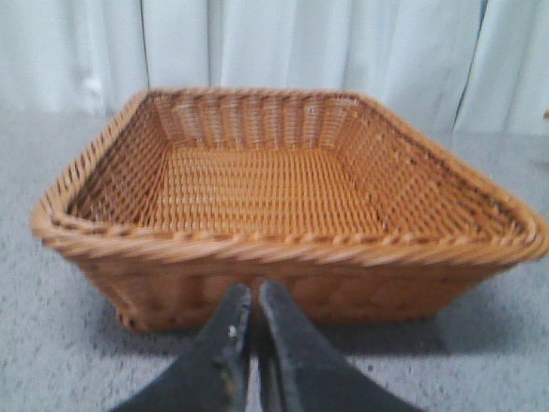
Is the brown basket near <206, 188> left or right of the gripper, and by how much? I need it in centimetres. Left: 4 centimetres.
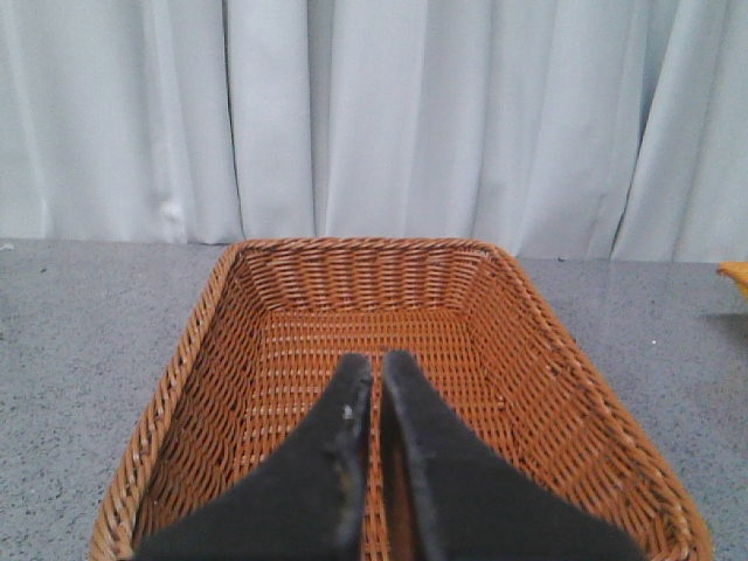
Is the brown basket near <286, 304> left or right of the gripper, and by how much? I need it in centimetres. Left: 7 centimetres.
